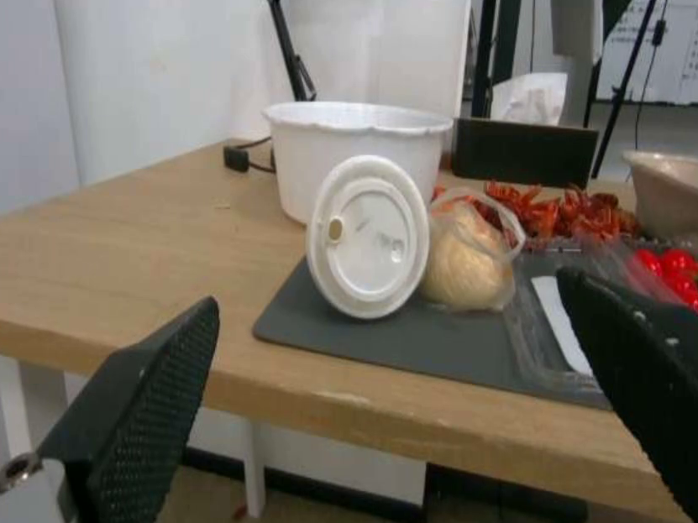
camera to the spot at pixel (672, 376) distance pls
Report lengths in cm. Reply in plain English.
Measured from the camera, the spot at pixel (672, 376) is 7.6 centimeters away.
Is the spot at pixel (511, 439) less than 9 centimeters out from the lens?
Nope
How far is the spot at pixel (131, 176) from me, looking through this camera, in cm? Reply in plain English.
The distance between the lens and the spot at pixel (131, 176) is 58.9 centimeters.
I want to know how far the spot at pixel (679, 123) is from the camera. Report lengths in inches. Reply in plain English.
Measured from the camera, the spot at pixel (679, 123) is 96.7 inches away.
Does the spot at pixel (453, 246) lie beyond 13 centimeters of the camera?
Yep
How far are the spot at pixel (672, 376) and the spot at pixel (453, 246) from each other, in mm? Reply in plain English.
The direct distance between the spot at pixel (672, 376) and the spot at pixel (453, 246) works out to 227 millimeters.
